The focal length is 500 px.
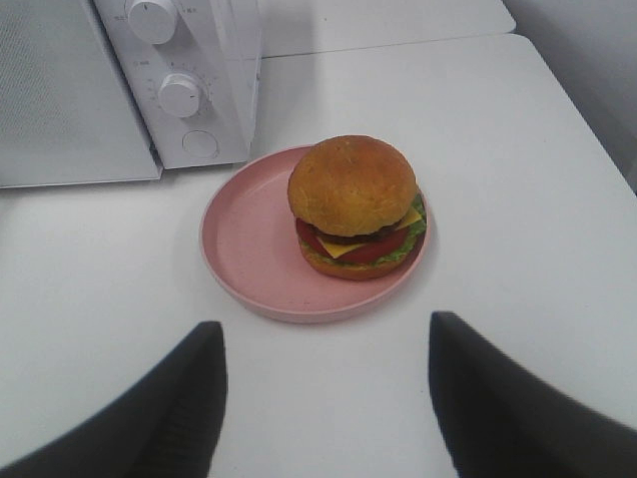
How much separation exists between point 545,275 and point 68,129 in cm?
46.0

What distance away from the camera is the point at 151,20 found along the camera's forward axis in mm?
396

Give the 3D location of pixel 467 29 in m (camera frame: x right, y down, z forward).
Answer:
(0.216, -0.304, 0.722)

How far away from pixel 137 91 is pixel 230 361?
26.0cm

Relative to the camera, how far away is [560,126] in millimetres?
555

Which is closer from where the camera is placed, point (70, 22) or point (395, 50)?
point (70, 22)

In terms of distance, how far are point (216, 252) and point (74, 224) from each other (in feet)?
0.548

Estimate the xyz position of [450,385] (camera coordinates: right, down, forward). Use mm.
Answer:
(27, 30, 104)

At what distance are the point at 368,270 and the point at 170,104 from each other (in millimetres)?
234

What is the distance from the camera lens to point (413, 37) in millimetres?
719

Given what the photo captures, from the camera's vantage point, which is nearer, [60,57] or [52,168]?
[60,57]

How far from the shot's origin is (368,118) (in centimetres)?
59.6

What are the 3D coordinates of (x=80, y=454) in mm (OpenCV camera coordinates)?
(-32, 29, 68)

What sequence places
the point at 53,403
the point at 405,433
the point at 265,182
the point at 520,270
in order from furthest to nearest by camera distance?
the point at 265,182 → the point at 520,270 → the point at 53,403 → the point at 405,433

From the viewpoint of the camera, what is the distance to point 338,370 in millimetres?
381

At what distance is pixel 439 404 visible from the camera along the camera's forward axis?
11.3 cm

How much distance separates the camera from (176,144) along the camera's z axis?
1.673 feet

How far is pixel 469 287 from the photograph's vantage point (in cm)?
42.1

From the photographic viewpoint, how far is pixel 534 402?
79 mm

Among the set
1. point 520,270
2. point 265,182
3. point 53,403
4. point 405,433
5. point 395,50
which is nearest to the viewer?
point 405,433

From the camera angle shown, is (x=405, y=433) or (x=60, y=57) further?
(x=60, y=57)

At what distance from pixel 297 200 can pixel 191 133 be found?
172 millimetres

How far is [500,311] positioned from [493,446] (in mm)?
341
